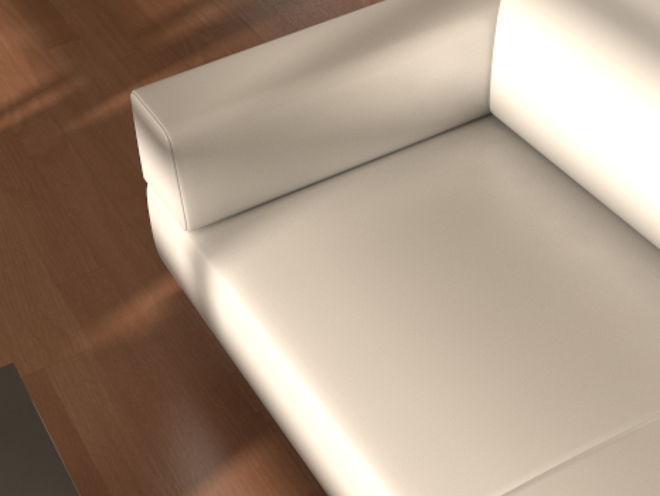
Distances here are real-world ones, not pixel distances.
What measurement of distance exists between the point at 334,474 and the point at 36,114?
154 centimetres

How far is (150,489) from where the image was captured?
2.20m

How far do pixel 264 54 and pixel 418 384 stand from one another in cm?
66

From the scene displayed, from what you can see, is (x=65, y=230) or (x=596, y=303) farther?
(x=65, y=230)

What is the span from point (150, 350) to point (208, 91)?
0.61m

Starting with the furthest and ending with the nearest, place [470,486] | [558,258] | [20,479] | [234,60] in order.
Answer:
1. [234,60]
2. [558,258]
3. [20,479]
4. [470,486]

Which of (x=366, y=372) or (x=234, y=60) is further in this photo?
(x=234, y=60)

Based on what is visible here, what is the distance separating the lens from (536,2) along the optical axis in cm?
212

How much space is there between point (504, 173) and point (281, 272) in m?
0.44

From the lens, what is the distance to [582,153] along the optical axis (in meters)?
2.10

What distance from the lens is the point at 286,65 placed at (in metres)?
2.12

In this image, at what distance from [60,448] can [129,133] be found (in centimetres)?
94

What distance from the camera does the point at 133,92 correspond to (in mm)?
2097

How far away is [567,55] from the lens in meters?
2.08

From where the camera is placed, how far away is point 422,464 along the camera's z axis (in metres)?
1.74

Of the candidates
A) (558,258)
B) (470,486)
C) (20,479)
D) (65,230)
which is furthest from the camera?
(65,230)

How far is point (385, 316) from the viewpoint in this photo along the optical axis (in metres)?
1.93

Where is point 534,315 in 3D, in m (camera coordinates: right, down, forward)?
(0.30, 0.10, 1.92)

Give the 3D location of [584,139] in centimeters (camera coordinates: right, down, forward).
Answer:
(41, -18, 209)

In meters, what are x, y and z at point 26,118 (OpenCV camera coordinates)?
(-0.75, -0.32, 3.03)

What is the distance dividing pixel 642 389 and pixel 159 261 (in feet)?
3.74

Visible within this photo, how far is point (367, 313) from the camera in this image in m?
1.94

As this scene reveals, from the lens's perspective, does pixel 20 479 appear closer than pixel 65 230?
Yes
